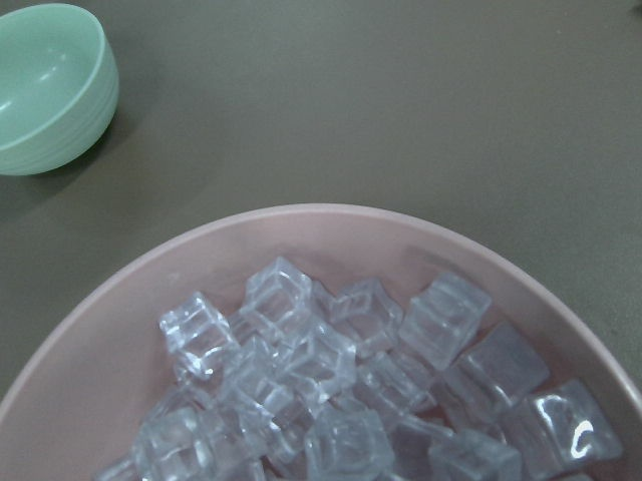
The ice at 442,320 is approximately 2 cm in width.
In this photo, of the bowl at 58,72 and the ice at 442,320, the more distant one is the bowl.
